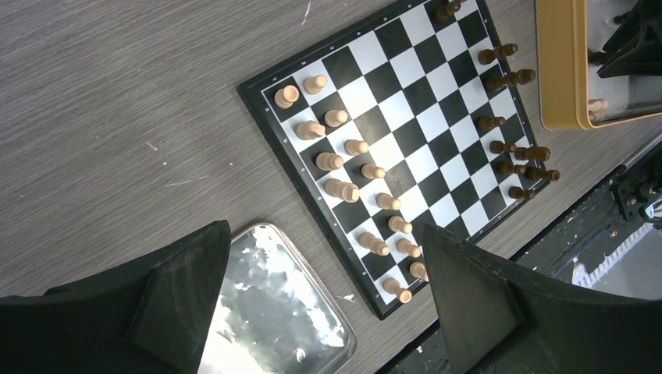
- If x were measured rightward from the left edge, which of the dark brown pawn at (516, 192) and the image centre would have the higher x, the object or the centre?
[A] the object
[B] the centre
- [A] the object
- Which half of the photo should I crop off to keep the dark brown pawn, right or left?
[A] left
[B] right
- [A] left
